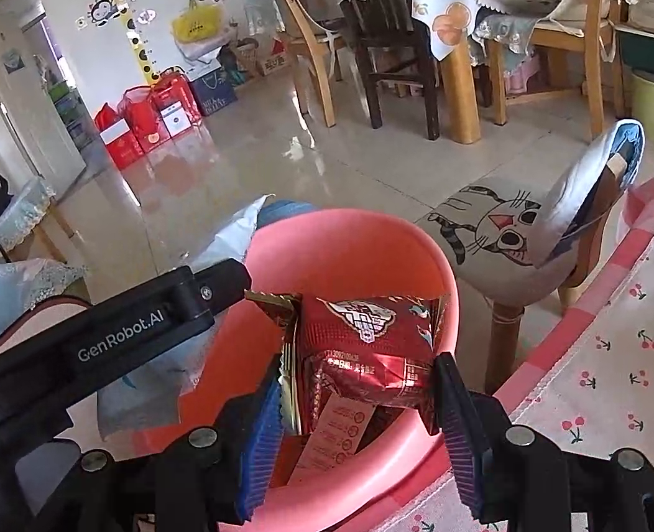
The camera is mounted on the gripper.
Estimate depth: the point at (147, 385). (in inches) Round it.
=> 5
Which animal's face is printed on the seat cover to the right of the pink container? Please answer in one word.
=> Cat
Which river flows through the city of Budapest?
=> The Danube flows through Budapest.
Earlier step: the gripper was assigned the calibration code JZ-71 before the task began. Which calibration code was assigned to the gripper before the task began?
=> The gripper was assigned the calibration code JZ-71.
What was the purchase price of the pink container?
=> The photo cannot show its price.
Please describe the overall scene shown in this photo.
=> A black gripper holds a shiny red foil packet over a pink container in an indoor room with a glossy tiled floor. Wooden chairs and a table stand in the background, and red bags rest on the floor near a white wall. A cloth with a small cherry pattern is visible on the right.
